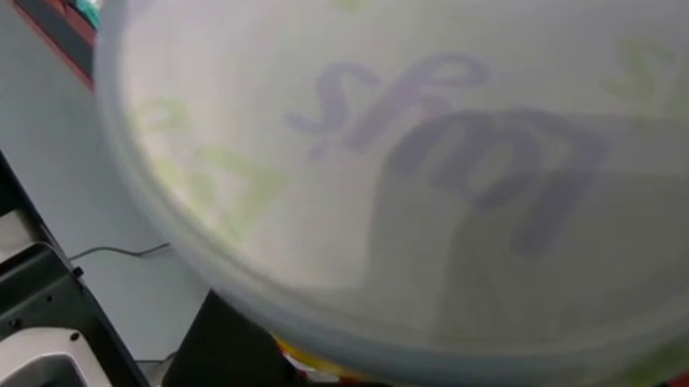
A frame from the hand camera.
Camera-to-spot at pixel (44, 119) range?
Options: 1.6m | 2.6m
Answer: 1.6m
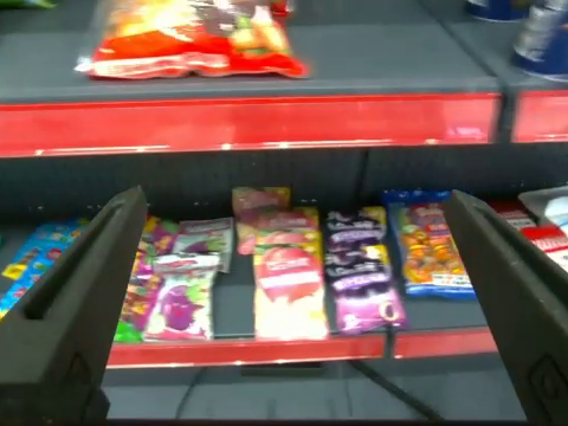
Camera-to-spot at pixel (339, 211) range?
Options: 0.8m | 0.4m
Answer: 0.8m
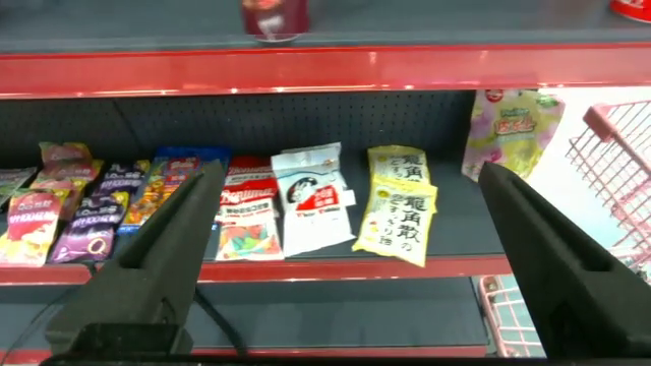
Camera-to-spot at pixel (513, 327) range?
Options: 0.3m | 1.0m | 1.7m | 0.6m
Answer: 1.0m
